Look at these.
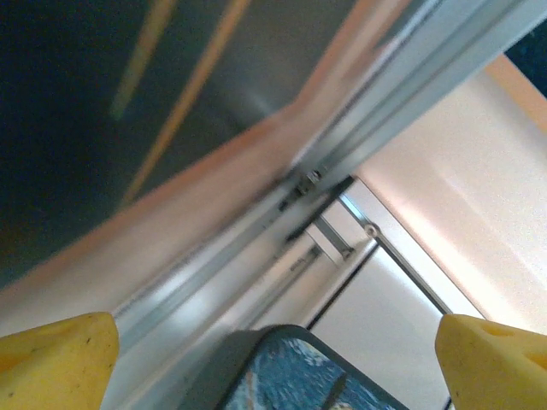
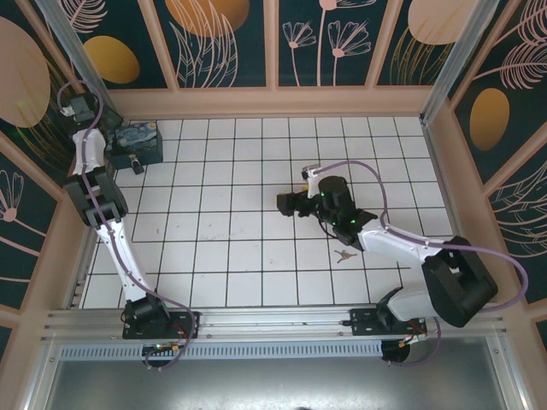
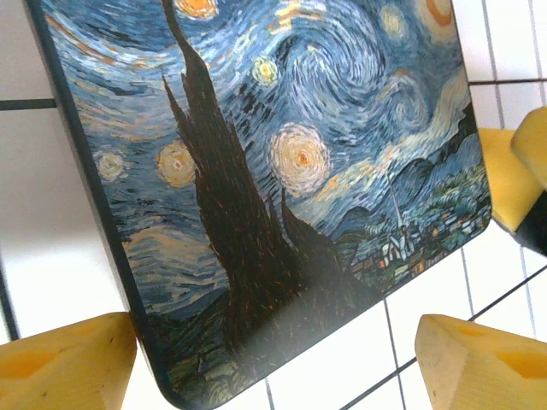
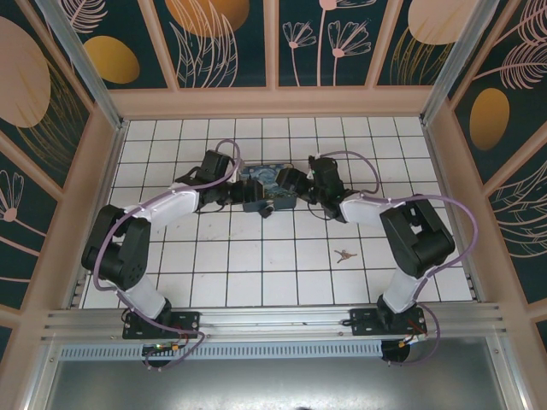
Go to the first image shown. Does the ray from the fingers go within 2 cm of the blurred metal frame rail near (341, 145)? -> no
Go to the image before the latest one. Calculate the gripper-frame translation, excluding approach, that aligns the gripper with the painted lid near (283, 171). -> I'd say 0 cm to the right and 4 cm up.
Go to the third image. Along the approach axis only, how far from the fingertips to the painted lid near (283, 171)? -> About 3 cm, forward only.
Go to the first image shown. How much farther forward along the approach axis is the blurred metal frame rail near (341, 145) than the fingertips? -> 14 cm from the fingertips.
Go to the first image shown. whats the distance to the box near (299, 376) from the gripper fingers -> 3 cm away.
